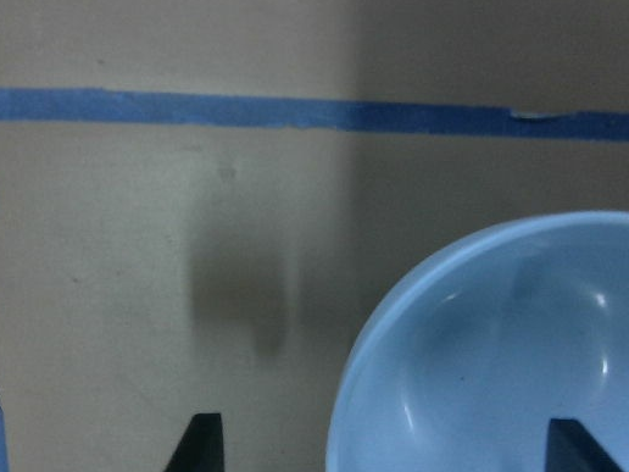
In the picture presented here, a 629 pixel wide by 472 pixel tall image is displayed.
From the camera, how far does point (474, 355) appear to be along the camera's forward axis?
0.193 metres

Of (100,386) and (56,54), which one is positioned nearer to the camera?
(56,54)

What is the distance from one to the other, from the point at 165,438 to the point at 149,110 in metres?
0.118

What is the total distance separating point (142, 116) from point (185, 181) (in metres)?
0.025

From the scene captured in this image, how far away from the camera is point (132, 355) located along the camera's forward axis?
0.201m

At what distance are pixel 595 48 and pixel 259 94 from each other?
0.113m

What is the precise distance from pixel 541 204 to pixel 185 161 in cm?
12.4

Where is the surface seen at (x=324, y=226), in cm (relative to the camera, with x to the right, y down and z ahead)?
(0.4, -0.3, 19.5)

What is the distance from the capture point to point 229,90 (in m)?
0.185

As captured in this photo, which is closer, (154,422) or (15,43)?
(15,43)

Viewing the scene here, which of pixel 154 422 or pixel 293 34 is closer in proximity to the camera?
pixel 293 34

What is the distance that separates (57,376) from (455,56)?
0.176 metres

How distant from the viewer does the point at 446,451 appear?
7.73 inches

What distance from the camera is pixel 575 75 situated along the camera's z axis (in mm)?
190

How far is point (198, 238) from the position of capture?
194mm

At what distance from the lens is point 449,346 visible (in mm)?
191

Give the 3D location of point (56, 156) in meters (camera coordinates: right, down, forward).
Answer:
(-0.084, -0.026, 0.186)

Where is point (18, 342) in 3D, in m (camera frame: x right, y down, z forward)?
(-0.104, 0.037, 0.198)

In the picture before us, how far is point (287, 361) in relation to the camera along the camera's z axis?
0.672ft

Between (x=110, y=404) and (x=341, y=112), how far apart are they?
133 millimetres

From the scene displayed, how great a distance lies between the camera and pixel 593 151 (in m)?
0.195
